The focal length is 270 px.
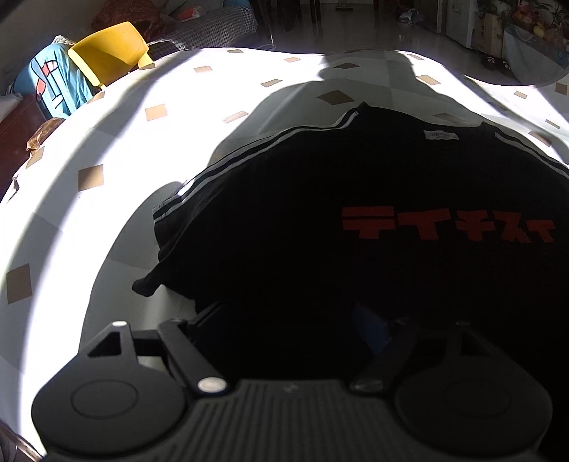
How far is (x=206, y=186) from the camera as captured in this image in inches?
9.59

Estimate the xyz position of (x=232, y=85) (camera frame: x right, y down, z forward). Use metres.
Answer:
(-0.116, -0.322, 0.454)

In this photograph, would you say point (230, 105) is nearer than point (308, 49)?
Yes

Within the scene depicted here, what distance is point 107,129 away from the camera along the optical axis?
0.338 m

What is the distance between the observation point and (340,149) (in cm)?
21.8

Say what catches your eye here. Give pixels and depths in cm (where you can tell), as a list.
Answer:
- yellow chair (106, 53): 42.7 cm
- T-shirt (320, 198): 20.0 cm
- blue garment (53, 89)

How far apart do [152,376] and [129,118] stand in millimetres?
466

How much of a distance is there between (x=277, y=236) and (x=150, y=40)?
108.8cm

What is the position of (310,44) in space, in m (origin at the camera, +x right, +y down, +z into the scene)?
(0.200, -1.950, 2.023)

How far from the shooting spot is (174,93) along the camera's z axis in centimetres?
41.9

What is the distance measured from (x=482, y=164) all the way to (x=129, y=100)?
1.859 ft

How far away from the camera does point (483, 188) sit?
0.186m

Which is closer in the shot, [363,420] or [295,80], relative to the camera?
[363,420]

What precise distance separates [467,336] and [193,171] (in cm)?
31.9

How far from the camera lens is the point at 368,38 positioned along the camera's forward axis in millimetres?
2151

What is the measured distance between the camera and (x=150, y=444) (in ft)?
0.123

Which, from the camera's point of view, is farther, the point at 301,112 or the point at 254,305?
the point at 301,112

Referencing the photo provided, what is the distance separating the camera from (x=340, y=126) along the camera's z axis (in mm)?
238
